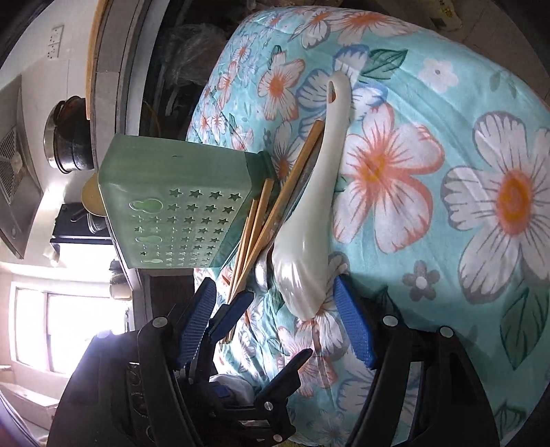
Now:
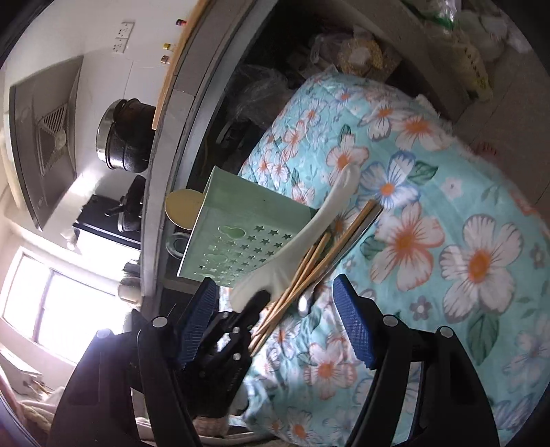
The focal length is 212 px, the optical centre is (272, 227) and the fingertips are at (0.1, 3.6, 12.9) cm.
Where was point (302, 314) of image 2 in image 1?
[263, 289]
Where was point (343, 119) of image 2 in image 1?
[273, 41]
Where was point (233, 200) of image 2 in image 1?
[133, 166]
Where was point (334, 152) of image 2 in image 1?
[265, 78]
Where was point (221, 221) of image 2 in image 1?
[129, 196]
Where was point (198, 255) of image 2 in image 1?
[131, 241]
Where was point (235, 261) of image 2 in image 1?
[172, 239]
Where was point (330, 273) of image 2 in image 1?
[283, 233]
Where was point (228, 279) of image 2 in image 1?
[178, 259]
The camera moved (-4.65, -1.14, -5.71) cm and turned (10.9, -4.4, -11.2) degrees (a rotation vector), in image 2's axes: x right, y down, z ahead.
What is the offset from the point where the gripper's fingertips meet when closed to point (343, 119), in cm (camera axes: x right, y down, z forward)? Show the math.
In image 1: (273, 41)
Lens distortion: too large to triangulate
Estimated depth ~ 24.6 cm
Right of the camera ~ 9.6 cm
Down from the camera ~ -14.4 cm
From the fingertips = (right, down, depth) - fingertips = (9.6, -14.4, 24.6) - (0.1, 3.6, 12.9) = (9.5, -18.0, 11.7) cm
Between the fingers? no
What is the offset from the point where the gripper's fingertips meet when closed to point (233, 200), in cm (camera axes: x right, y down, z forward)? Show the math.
In image 1: (133, 166)
Lens distortion: too large to triangulate
Estimated depth ~ 19.6 cm
Right of the camera = (x - centre x) * depth / focal length = (233 - 272) * 19.6 / 212 = -3.6 cm
Down from the camera = (y - centre y) * depth / focal length = (200 - 227) * 19.6 / 212 = -2.5 cm
From the fingertips = (right, down, depth) - fingertips = (-3.6, -2.5, 19.6) - (0.1, 3.6, 12.9) = (-3.7, -6.1, 6.7) cm
Between the fingers? no
